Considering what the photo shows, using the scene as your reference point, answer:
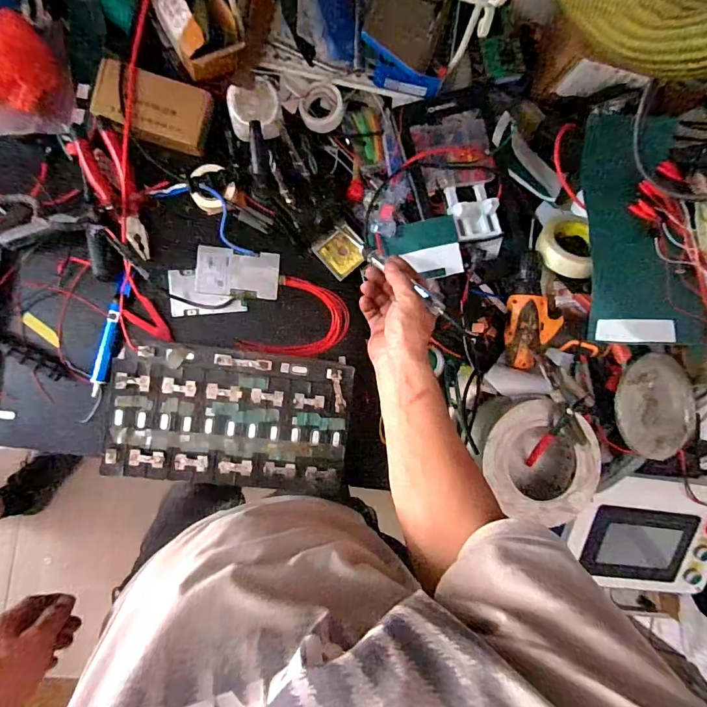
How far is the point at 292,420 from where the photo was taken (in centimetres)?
57.5

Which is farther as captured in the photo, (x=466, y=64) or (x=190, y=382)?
(x=466, y=64)

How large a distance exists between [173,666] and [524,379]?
0.577 metres

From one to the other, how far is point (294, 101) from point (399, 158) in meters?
0.184

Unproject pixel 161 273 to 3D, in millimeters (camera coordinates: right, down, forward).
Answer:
(-292, -122, 651)

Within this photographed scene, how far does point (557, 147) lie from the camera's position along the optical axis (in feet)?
2.084

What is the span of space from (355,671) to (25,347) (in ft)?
2.038

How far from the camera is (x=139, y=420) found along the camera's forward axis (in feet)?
1.806

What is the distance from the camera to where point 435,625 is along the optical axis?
278 mm

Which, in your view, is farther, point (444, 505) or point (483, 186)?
point (483, 186)

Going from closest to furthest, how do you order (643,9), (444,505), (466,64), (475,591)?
1. (643,9)
2. (475,591)
3. (444,505)
4. (466,64)

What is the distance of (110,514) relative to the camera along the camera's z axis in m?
1.401

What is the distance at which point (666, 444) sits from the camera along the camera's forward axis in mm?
715

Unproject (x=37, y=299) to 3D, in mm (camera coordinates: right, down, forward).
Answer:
(-457, -78, 619)

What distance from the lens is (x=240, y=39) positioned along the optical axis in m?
0.604

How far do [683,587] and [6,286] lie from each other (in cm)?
129.9

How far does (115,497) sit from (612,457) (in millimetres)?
1433

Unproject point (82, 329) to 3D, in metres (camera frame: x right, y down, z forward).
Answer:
(-0.397, -0.036, 0.627)

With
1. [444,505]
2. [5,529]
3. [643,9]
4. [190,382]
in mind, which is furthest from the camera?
[5,529]

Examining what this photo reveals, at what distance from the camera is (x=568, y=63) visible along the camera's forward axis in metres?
0.638

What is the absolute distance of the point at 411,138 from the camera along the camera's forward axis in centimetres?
64.7

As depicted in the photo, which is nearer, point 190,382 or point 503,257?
point 190,382

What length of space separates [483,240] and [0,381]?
2.476ft
